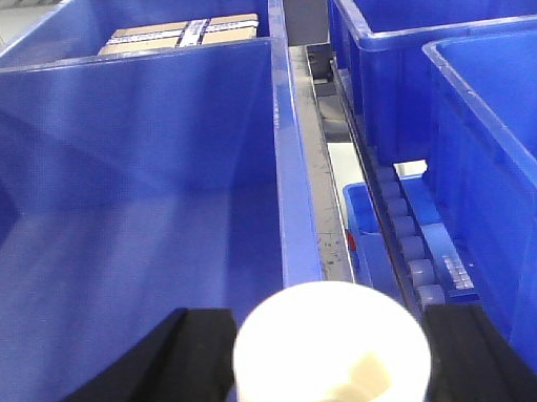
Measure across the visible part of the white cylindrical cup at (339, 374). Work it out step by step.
Real size ≈ 3.3 cm
Opposite edges: (234, 374), (430, 374)
Size in the image = 430 − 234 = 196 px
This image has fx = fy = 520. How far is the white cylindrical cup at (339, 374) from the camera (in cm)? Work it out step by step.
Distance = focal length × real size ÷ size in the image = 520 × 3.3 ÷ 196 = 8.8 cm
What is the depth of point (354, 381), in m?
0.10
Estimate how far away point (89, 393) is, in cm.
8.1
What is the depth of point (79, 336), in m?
0.47
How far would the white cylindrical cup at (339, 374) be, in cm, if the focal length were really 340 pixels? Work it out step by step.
Distance = focal length × real size ÷ size in the image = 340 × 3.3 ÷ 196 = 5.7 cm
